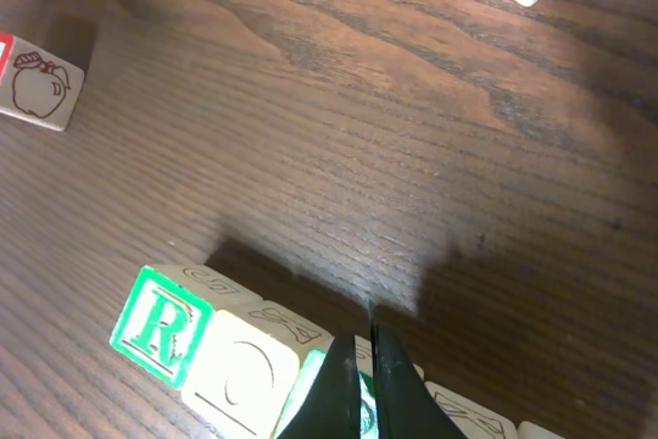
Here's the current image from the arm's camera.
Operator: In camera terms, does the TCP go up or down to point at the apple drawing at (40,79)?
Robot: up
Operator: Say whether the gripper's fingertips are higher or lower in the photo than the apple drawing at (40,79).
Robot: lower
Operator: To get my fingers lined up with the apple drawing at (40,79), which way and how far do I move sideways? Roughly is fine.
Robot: left by 5 inches
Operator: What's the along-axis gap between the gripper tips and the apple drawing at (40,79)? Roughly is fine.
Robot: 4 inches
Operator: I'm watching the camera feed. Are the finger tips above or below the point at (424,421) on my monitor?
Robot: above
